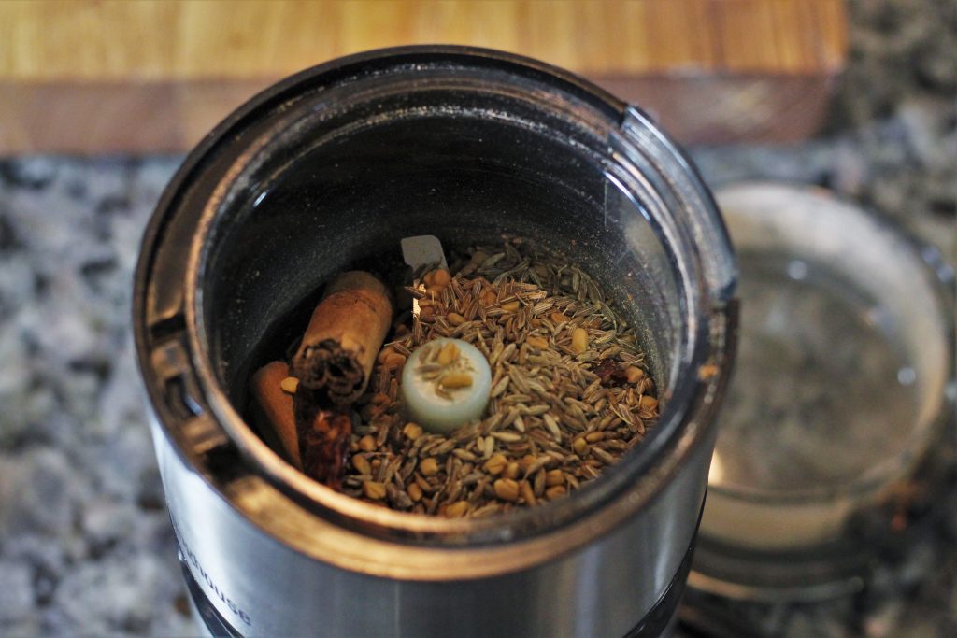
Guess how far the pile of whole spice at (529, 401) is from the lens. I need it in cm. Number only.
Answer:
26.6
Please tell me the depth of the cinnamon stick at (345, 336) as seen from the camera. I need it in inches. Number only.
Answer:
10.4
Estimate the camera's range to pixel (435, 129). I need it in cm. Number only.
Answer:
26.4
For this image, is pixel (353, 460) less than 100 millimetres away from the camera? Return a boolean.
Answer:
false
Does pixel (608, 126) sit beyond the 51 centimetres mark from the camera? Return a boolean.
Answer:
false
